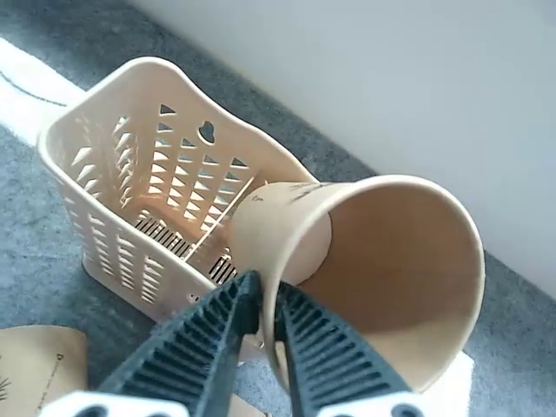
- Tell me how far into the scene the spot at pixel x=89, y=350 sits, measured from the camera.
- Its depth is about 0.263 meters.
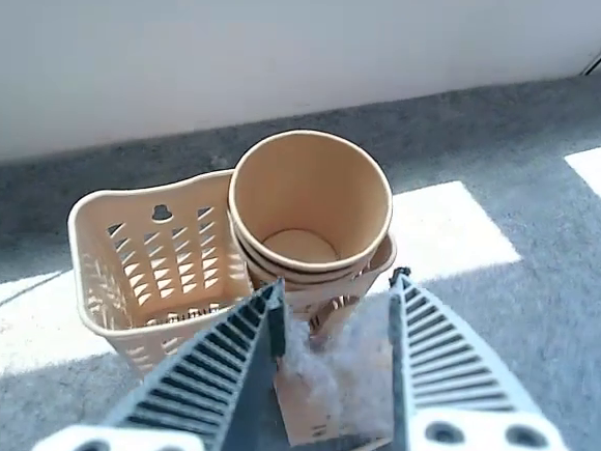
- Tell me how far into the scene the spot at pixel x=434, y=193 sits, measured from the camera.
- Its depth is about 0.455 meters.
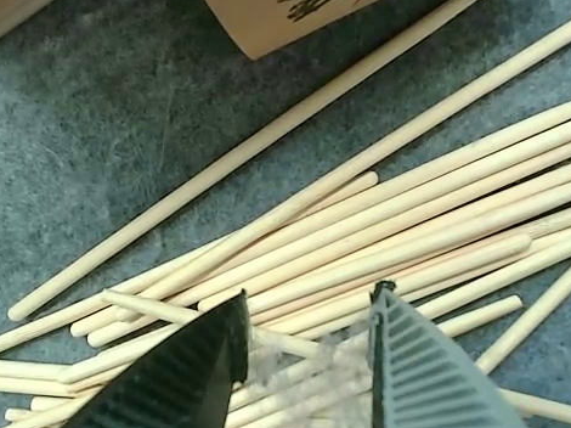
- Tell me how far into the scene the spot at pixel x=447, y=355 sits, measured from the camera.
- Its depth is about 0.106 meters.
